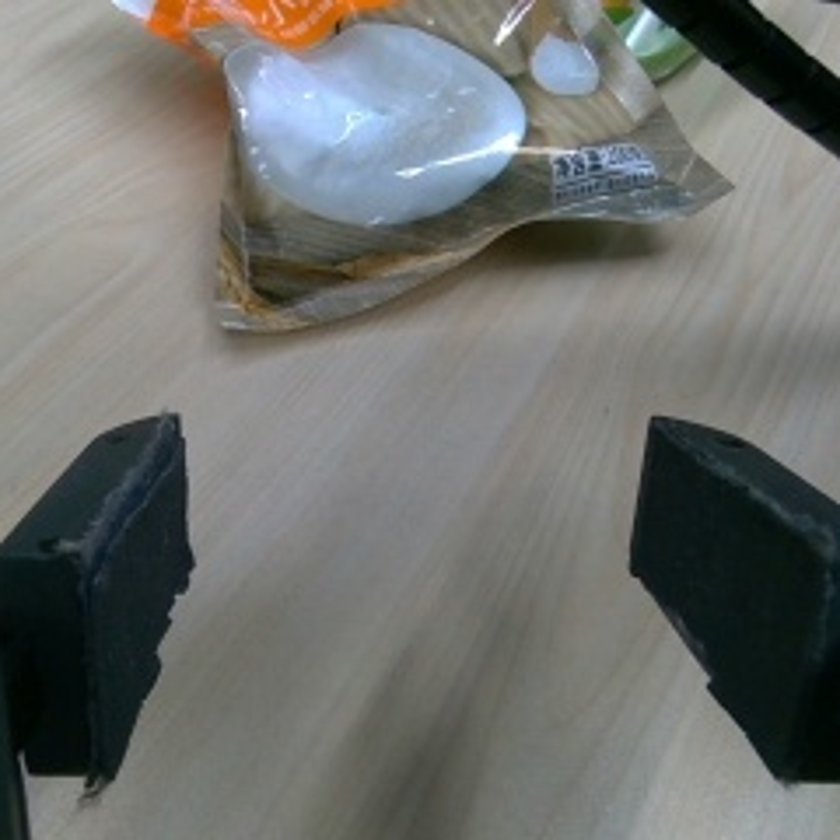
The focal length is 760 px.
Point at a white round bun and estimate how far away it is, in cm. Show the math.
Pixel: (376, 120)
Endpoints: (243, 149), (514, 98)
Size in pixels = √((514 − 243)² + (149 − 98)²) = 276 px
Real size ≈ 8.1 cm
Distance = focal length × real size / size in pixels = 760 × 8.1 / 276 = 22.3 cm
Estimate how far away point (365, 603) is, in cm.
16.2
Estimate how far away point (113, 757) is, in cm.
7.4
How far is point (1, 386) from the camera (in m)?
0.20
